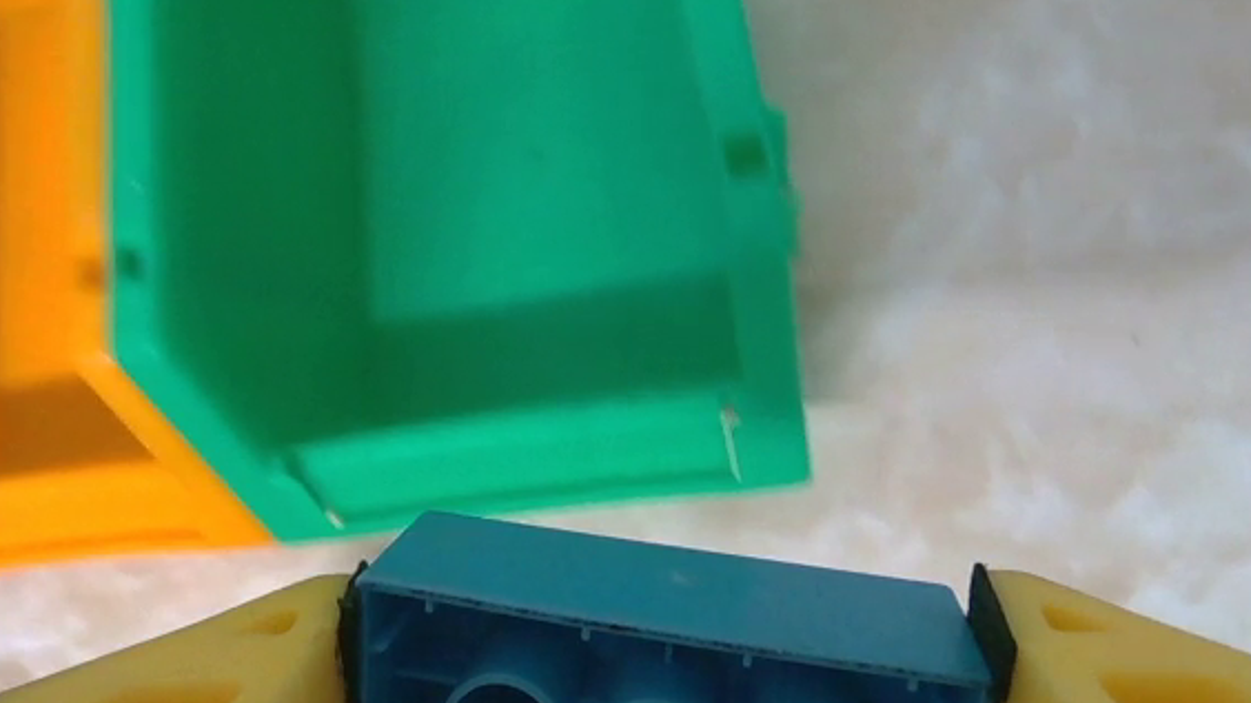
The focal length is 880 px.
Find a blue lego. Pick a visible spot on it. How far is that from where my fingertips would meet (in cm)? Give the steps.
Where the fingertips would meet: at (669, 627), depth ≈ 9.3 cm
Blue lego: at (553, 675), depth ≈ 8.0 cm
Forward = object depth - fingertip depth = 8.0 - 9.3 = -1.3 cm
Right of the fingertips ≈ -1.1 cm
Down from the fingertips ≈ -0.1 cm
Straight-line distance = √(forward² + right² + down²) = √((-1.3)² + (-1.1)² + (-0.1)²) = 1.7 cm
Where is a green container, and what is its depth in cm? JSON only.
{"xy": [453, 200], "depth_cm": 23.3}
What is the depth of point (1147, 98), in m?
0.204
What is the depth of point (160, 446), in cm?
17.5
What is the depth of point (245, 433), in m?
0.175
